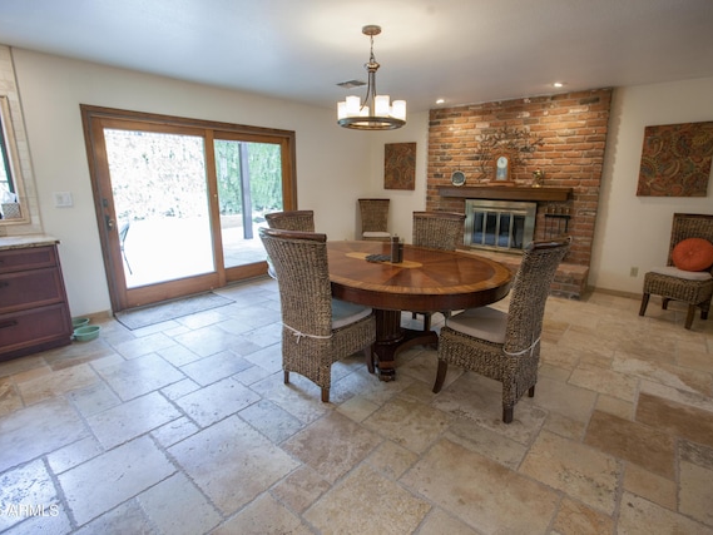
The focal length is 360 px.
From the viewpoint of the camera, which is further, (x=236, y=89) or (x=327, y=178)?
(x=327, y=178)

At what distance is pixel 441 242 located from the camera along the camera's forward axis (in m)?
3.33

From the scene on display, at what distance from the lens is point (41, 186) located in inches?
125

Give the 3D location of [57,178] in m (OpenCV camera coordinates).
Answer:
(-2.57, -0.77, 3.24)

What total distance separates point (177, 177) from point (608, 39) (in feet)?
13.6

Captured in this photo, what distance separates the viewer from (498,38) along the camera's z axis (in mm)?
2587

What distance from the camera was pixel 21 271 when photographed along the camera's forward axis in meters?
2.77

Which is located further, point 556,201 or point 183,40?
point 556,201

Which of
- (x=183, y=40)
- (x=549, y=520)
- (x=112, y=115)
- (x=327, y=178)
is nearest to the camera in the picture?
(x=549, y=520)

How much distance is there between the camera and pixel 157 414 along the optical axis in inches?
84.4

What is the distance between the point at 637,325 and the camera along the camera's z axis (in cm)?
337

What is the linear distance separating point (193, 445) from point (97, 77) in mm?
3320

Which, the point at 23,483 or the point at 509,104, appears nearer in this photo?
the point at 23,483

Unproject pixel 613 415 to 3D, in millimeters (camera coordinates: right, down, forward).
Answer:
(1501, 863, 2069)

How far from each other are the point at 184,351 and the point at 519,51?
3.56 meters

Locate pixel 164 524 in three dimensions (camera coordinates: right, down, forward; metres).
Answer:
(-0.74, 1.00, 1.45)

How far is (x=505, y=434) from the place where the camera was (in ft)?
6.31

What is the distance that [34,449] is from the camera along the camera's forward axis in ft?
6.18

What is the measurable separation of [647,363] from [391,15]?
3046 mm

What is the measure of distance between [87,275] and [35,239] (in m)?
0.70

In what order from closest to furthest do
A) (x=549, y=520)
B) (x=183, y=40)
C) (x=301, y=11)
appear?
(x=549, y=520) < (x=301, y=11) < (x=183, y=40)

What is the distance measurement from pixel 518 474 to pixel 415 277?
44.1 inches

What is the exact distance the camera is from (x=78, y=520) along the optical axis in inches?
58.4
